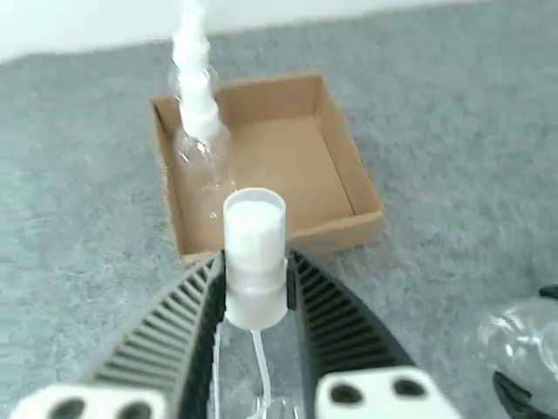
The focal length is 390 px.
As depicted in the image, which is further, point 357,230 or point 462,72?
point 462,72

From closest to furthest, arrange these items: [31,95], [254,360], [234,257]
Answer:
[234,257] < [254,360] < [31,95]

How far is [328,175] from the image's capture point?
38.1 cm

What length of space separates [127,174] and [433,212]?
292 millimetres

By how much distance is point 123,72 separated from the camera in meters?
0.45

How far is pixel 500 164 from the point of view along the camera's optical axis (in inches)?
15.90

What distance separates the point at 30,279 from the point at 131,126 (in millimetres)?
175

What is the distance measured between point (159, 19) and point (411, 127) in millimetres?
307

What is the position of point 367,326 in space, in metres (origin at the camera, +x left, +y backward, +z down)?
(-0.022, -0.097, 0.028)

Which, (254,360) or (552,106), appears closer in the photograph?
(254,360)

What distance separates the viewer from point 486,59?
0.49 m

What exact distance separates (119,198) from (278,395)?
0.719 feet

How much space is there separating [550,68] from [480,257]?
1.004 ft

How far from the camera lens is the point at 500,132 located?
1.402 ft

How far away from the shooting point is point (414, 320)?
1.032ft

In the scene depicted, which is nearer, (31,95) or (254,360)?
(254,360)

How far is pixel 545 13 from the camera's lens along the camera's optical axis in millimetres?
545

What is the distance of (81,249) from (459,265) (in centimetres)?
32.4

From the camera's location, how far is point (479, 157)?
407mm

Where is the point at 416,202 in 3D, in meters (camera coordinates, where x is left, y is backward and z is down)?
(-0.131, -0.374, -0.008)

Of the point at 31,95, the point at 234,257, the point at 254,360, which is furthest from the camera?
the point at 31,95

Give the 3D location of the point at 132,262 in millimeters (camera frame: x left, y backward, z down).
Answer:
(122, -330, 43)

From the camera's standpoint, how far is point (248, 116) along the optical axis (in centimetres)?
39.5
